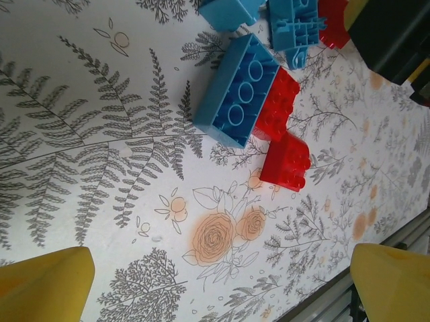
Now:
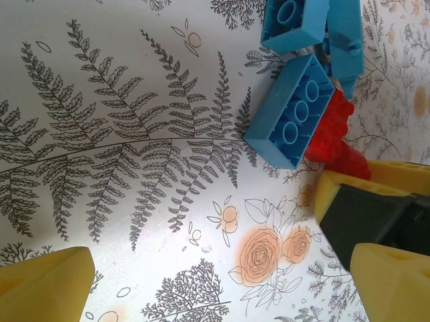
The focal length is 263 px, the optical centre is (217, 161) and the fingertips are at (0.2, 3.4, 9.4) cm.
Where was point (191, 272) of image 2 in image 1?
[144, 261]
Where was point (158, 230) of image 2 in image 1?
[105, 228]
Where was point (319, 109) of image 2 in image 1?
[264, 87]
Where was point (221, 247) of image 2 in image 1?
[172, 235]
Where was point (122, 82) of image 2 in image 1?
[46, 92]
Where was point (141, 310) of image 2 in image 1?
[97, 300]
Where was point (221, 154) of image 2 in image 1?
[163, 150]
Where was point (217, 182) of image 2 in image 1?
[161, 177]
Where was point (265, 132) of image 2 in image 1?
[209, 119]
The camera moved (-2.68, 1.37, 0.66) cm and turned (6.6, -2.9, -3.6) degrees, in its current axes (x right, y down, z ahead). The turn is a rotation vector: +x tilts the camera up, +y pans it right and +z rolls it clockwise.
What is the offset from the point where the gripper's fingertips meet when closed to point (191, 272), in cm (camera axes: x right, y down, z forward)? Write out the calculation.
Same point in image 1: (144, 261)
Lens distortion: small
Without the rotation = (144, 261) rotated by (-6.6, 2.9, 3.6) degrees = (148, 291)
Disparity in x = 148 - 191 = -43 px
Pixels from centre = 148 - 217 = -69 px
Depth = (focal length * move right - pixels from centre * move ahead) / disparity = (263 * (-2.68) - (-69) * 0.66) / (-43) = (-704.84 - (-45.54)) / (-43) = -659.3 / (-43) = 15.3 cm
Right of the camera = (x - centre x) * depth / focal length = (191 - 217) * 15.3 / 263 = -1.5 cm
Down from the camera = (y - centre y) * depth / focal length = (272 - 161) * 15.3 / 263 = 6.5 cm
From the fingertips = (right, down, depth) - fingertips = (-1.5, 6.5, 15.3) - (0.2, 3.4, 9.4) = (-1.7, 3.1, 5.9) cm
If I closed now, would that point be between the fingertips? no
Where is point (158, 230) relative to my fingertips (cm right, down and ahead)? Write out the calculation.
Same point in image 1: (105, 228)
Lens distortion: small
Without the rotation = (105, 228) rotated by (-6.6, 2.9, 3.6) degrees = (112, 253)
Disparity in x = 112 - 158 = -46 px
Pixels from centre = 112 - 217 = -105 px
Depth = (focal length * move right - pixels from centre * move ahead) / disparity = (263 * (-2.68) - (-105) * 0.66) / (-46) = (-704.84 - (-69.3)) / (-46) = -635.54 / (-46) = 13.8 cm
Right of the camera = (x - centre x) * depth / focal length = (158 - 217) * 13.8 / 263 = -3.1 cm
Down from the camera = (y - centre y) * depth / focal length = (230 - 161) * 13.8 / 263 = 3.6 cm
From the fingertips = (right, down, depth) - fingertips = (-3.1, 3.6, 13.8) - (0.2, 3.4, 9.4) = (-3.3, 0.2, 4.4) cm
If I closed now, would that point be between the fingertips? no
